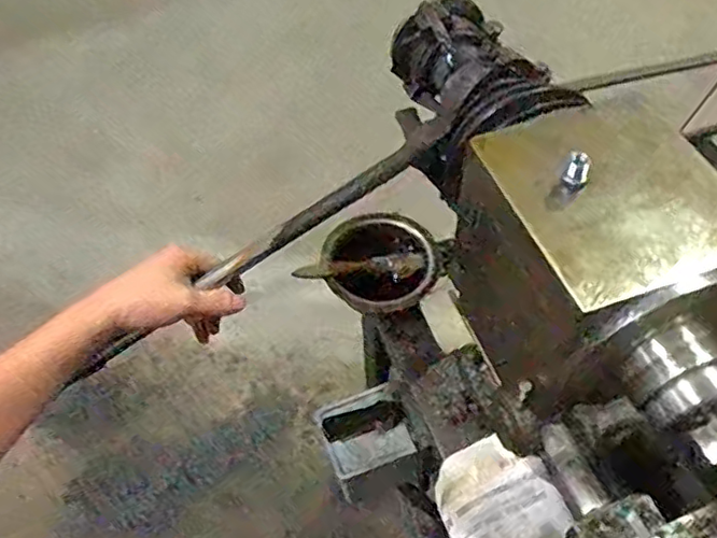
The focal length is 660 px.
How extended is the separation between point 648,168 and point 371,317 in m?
0.357

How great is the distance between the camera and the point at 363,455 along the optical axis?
2.428 feet

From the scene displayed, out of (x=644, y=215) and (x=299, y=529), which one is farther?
(x=299, y=529)

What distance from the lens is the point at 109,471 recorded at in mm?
1377

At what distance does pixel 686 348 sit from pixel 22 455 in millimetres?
1317

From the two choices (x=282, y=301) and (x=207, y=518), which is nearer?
(x=207, y=518)

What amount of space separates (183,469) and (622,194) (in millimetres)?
1193

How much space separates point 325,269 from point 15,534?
3.196 feet

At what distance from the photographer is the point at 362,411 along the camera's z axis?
2.494ft

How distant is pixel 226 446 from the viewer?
4.727ft

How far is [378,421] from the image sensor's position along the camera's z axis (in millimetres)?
750

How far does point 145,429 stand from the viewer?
4.978 feet

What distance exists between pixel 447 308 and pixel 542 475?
0.685 feet

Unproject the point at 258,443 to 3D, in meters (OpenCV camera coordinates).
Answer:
(-0.218, 0.384, 1.444)

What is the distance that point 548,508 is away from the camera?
1.987ft

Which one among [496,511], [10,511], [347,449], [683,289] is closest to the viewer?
[683,289]

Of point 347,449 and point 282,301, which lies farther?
point 282,301

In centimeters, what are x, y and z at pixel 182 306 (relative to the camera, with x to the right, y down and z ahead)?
(-13.9, 2.9, 52.0)

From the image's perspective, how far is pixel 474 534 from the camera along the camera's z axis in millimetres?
635

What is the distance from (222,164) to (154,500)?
95.2 cm

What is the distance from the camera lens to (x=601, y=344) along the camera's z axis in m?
0.444

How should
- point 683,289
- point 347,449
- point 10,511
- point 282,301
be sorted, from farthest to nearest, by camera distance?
point 282,301, point 10,511, point 347,449, point 683,289

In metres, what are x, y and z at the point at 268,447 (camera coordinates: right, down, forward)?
(-0.195, 0.386, 1.426)
